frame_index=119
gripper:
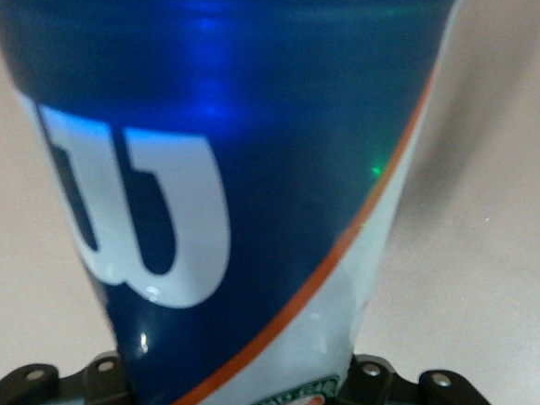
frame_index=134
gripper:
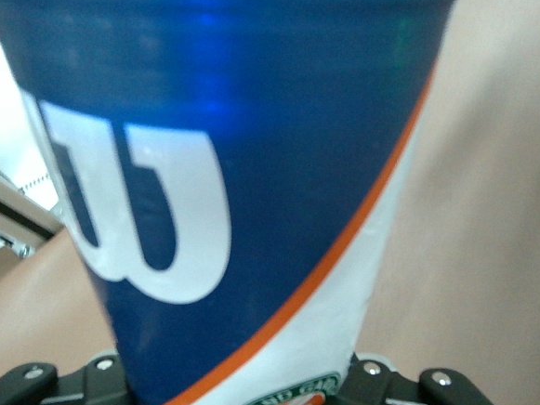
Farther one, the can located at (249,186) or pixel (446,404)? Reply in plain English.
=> Pixel (446,404), I'd say.
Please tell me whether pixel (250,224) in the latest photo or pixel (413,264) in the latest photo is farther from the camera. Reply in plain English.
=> Pixel (413,264) in the latest photo is further away.
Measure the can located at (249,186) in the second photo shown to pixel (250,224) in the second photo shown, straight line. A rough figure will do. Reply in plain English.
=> That's roughly 7 millimetres.
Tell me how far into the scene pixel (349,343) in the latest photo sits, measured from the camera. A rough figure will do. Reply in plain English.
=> Estimated at 92 millimetres.
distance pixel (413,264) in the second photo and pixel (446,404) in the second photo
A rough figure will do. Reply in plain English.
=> 233 millimetres or so.
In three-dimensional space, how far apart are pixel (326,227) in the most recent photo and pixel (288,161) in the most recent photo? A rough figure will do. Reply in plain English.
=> The distance is about 16 millimetres.
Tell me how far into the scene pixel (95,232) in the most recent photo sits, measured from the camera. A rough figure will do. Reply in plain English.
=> Somewhere near 73 millimetres.
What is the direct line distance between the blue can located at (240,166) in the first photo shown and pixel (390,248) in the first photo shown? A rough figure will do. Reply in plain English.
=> Just about 95 millimetres.
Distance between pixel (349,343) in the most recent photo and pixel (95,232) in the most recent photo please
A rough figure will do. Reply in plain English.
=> roughly 66 millimetres
